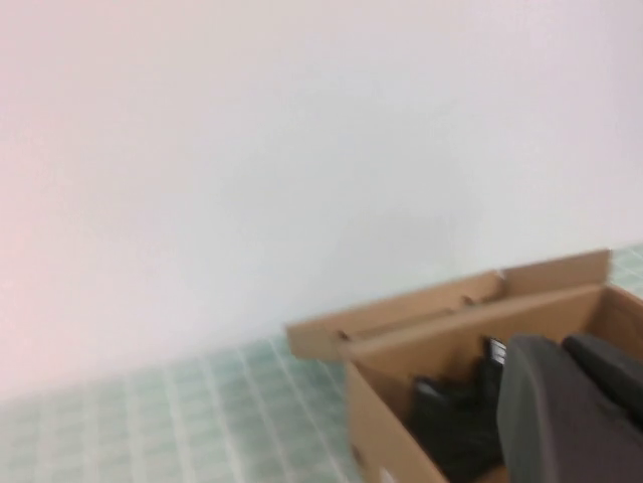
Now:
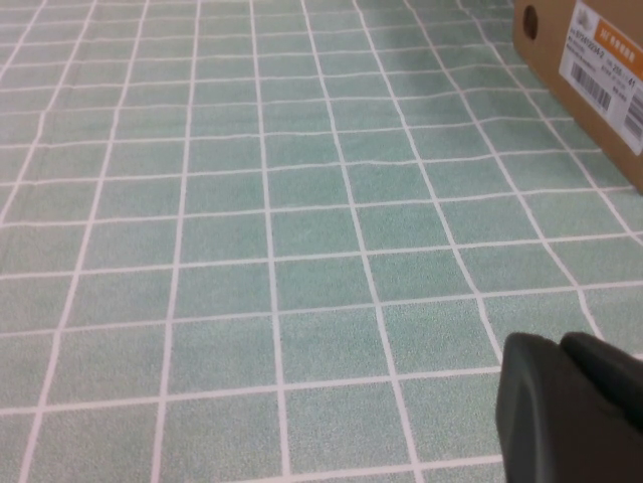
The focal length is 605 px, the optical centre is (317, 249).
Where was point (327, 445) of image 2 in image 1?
out of view
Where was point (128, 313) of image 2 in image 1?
out of view
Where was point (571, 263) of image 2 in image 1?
out of view
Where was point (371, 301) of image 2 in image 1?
out of view
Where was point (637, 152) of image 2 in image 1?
out of view
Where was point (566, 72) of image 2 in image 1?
out of view
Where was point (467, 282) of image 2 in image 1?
out of view
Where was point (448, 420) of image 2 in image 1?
out of view
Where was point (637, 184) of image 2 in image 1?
out of view
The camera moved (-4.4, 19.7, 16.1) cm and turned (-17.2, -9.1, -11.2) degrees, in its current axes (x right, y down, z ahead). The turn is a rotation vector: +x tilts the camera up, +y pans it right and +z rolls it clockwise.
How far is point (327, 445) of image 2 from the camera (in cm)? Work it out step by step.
In image 1: out of view, so can't triangulate
Estimated depth ≈ 22.9 cm
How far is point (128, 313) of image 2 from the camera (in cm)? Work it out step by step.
In image 1: out of view, so can't triangulate
Estimated depth ≈ 27.8 cm
